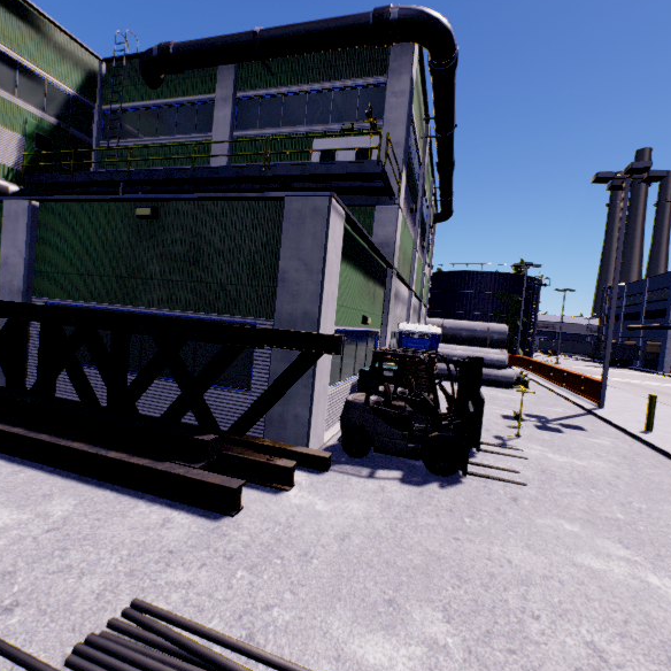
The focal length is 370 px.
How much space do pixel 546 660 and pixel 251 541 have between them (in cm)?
309

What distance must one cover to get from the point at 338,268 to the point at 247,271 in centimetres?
190

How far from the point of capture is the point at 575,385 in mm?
19732

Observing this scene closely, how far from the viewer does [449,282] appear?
183 feet

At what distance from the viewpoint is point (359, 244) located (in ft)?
33.0

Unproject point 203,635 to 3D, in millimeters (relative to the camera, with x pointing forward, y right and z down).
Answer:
(3016, -1074, 2453)

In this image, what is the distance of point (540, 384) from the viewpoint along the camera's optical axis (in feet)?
75.4

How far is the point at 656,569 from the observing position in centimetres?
459

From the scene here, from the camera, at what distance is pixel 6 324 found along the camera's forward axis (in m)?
8.16

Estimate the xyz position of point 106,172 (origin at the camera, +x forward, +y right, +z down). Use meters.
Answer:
(14.89, -9.28, -6.59)

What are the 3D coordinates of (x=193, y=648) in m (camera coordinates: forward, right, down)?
(2.81, -1.08, 2.38)

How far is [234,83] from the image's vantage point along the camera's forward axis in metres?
16.7

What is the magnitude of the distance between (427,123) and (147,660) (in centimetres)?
2528

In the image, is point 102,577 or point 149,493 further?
point 149,493

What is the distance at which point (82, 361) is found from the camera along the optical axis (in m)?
9.23

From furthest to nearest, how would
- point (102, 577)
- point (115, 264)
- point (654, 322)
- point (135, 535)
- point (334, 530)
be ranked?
1. point (654, 322)
2. point (115, 264)
3. point (334, 530)
4. point (135, 535)
5. point (102, 577)

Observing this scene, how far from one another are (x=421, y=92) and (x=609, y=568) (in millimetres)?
20939

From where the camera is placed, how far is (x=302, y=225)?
7.10 meters

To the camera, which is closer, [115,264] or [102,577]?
[102,577]

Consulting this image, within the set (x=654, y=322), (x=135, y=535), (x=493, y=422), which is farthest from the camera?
(x=654, y=322)

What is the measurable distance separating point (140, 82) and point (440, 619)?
24.1m

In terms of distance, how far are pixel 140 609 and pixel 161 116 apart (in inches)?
835

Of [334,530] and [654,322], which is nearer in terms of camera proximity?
[334,530]
